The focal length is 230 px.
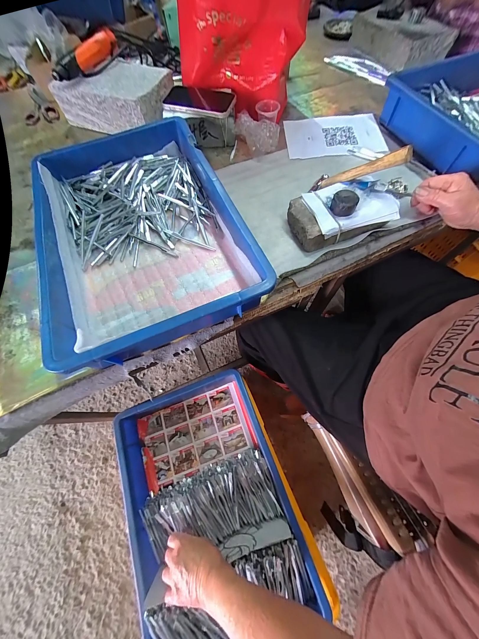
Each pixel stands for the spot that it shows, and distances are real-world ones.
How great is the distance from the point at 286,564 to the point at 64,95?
1.00 m

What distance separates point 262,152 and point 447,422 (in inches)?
21.15

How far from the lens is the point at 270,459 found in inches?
18.03

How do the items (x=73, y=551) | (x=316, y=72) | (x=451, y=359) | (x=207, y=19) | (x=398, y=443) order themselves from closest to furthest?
(x=451, y=359)
(x=398, y=443)
(x=207, y=19)
(x=316, y=72)
(x=73, y=551)

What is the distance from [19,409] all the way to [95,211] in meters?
0.33

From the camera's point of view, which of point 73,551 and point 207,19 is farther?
point 73,551

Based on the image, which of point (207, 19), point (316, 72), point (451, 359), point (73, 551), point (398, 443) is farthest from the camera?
point (73, 551)

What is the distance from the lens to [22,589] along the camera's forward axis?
1.979 feet

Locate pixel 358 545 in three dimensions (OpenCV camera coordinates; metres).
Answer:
(0.199, 0.378, 0.379)

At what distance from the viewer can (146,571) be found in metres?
0.39

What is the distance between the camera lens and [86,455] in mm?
737

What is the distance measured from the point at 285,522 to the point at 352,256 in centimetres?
49.6

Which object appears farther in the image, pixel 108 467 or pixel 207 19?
pixel 108 467

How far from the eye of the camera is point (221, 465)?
0.48m

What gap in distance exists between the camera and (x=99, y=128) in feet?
1.73

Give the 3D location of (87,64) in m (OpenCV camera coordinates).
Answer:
(-0.314, -0.527, 0.468)

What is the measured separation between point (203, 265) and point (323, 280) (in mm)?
206

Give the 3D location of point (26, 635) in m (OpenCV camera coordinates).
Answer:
(-0.533, 0.791, 0.566)

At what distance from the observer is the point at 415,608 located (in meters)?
0.14

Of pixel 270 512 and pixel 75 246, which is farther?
pixel 270 512

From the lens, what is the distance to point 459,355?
8.04 inches

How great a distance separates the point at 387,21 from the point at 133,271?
82.7 centimetres

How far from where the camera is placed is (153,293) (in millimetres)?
363
